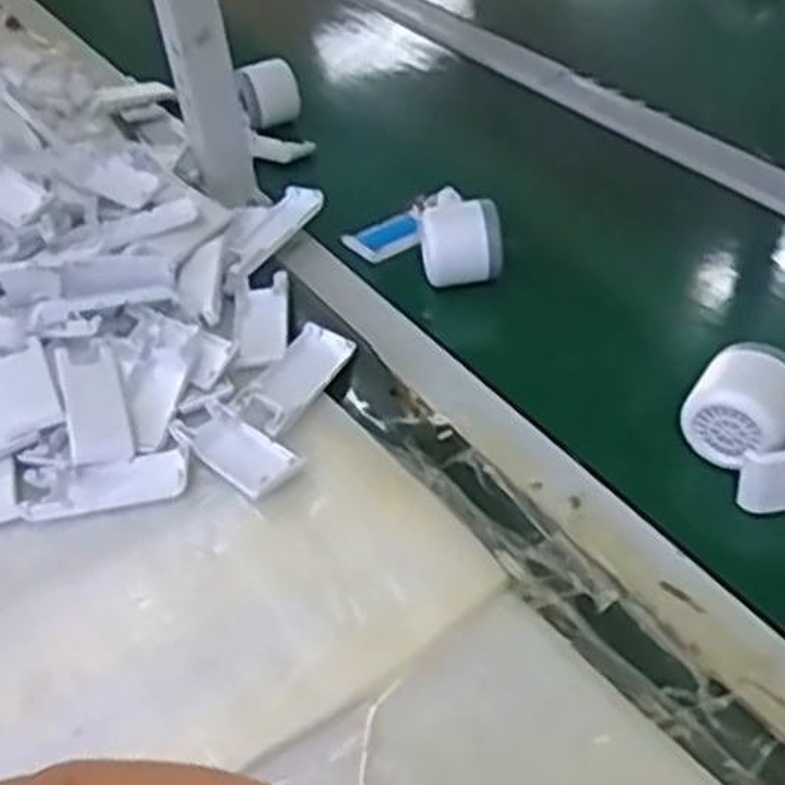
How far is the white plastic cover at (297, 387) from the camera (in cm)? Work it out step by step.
Edge pixels: (337, 332), (253, 425)
Real span ~ 8.2 cm
Span in the image = sqrt((337 - 253)**2 + (425 - 332)**2) = 125 px
Focal length ~ 1040 px
Distance from the camera = focal length * real span / span in the image = 1040 * 8.2 / 125 = 68.2 cm
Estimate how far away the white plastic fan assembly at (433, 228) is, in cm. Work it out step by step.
Edge pixels: (343, 243), (500, 223)
Real span ~ 12.0 cm
Span in the image = sqrt((500 - 343)**2 + (243 - 223)**2) = 158 px
Distance from the camera = focal length * real span / span in the image = 1040 * 12.0 / 158 = 79.0 cm
